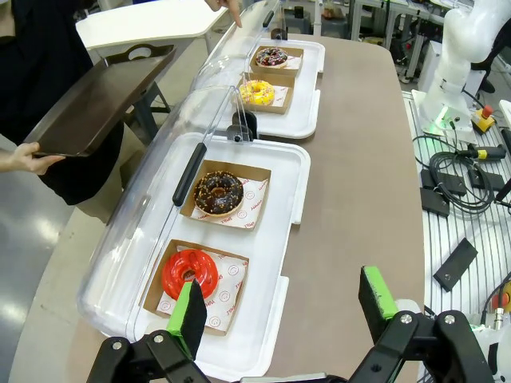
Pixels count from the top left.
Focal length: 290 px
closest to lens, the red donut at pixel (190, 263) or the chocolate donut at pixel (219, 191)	the red donut
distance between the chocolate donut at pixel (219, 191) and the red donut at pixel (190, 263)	15.0 cm
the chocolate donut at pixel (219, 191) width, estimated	9.1 cm
